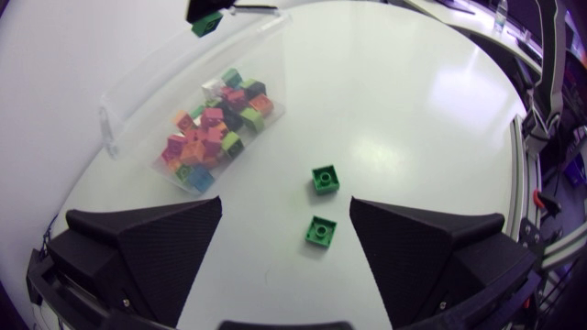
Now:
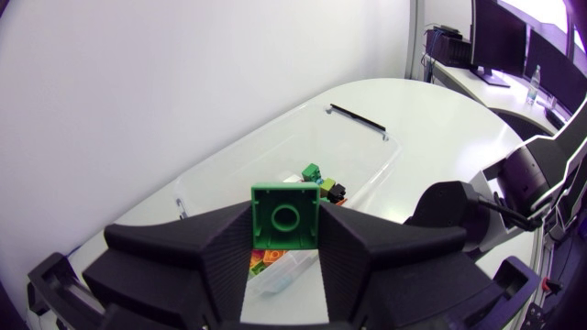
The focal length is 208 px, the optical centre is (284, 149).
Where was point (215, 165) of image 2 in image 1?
[134, 75]
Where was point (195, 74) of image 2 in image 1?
[132, 20]
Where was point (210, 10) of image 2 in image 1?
out of view
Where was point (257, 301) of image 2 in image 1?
hidden
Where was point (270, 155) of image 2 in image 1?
[184, 60]
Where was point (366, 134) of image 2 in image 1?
[264, 19]
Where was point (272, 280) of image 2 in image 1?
[141, 134]
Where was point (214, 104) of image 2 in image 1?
[152, 43]
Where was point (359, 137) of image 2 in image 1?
[261, 25]
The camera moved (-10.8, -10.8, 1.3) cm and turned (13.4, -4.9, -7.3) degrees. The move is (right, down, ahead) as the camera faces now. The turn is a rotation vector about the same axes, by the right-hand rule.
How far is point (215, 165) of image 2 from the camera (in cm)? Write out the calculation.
Match in image 1: (134, 75)
Lens distortion: too large to triangulate
Estimated depth: about 28.8 cm
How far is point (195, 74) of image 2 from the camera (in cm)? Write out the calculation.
Match in image 1: (132, 20)
Lens distortion: too large to triangulate
Estimated depth: about 44.9 cm
